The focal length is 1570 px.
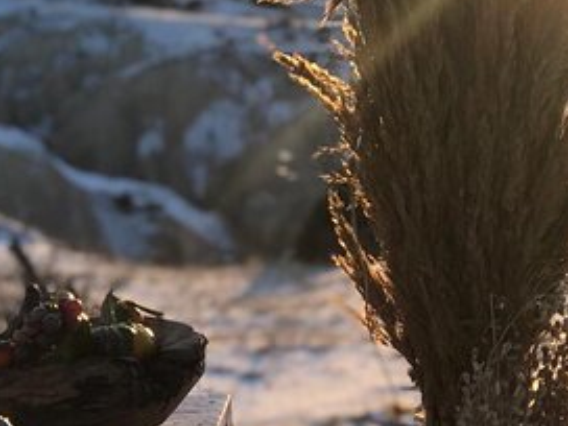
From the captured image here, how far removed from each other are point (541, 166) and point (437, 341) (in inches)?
15.0

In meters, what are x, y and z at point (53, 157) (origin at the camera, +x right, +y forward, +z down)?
(-3.43, 23.46, -0.82)

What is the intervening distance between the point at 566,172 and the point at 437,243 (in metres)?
0.27

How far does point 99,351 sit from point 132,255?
1572cm

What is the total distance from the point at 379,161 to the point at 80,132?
28008mm

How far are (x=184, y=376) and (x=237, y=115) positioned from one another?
82.6ft

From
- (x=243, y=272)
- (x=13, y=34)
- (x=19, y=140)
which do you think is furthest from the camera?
(x=13, y=34)

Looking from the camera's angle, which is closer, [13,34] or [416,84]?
[416,84]

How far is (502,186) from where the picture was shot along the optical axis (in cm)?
284

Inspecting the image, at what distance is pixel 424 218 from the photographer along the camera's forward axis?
2.89m

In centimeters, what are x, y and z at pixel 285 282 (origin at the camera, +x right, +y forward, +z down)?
(1, 1468, 65)

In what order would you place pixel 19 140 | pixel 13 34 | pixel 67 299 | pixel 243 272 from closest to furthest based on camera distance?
pixel 67 299 < pixel 243 272 < pixel 19 140 < pixel 13 34

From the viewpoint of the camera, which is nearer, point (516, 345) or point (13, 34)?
point (516, 345)

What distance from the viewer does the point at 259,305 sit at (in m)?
13.5

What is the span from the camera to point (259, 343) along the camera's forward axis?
11.6 metres

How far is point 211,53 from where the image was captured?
1218 inches

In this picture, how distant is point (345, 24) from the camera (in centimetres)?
300

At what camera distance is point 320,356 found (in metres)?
11.1

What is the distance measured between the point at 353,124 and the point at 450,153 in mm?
222

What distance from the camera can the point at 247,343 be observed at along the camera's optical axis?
38.2ft

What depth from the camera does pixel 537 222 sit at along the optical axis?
2.87 m

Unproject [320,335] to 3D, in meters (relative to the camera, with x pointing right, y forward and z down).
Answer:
(0.28, 11.84, 0.92)

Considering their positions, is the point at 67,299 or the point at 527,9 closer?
the point at 527,9
